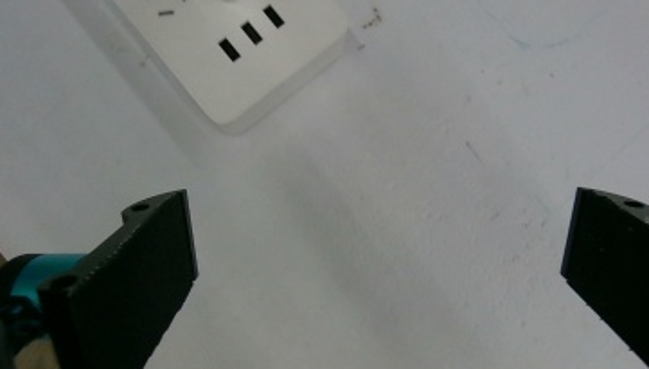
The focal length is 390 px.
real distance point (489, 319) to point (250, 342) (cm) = 13.5
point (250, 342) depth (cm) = 21.5
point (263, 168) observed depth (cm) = 22.0
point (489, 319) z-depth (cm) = 22.1
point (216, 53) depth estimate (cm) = 19.3
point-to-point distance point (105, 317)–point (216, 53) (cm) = 15.5
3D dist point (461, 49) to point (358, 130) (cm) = 7.9
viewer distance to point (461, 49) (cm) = 22.8
